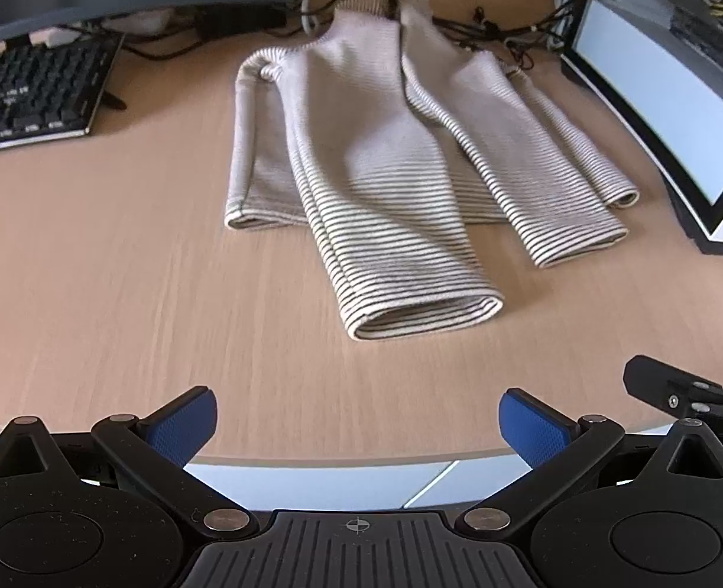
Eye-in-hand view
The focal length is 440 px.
Q1. Is the separation between the beige striped sweater seen at (385,177) and the camera under 18 centimetres? Answer yes or no.
A1. No.

Q2. Is the separation between the wooden desk seen at (88,278) and the camera under 10 centimetres? Answer yes or no.
A2. No.

Q3. Is the separation between the surface at (357,22) and the camera under 50 centimetres? Answer yes or no.
A3. Yes.

Q4. Is the separation between the surface at (83,399) and the camera under 8 centimetres? Answer yes or no.
A4. No.

Q5. Is the separation between the surface at (463,78) and the camera under 20 centimetres? Answer yes or no.
A5. No.

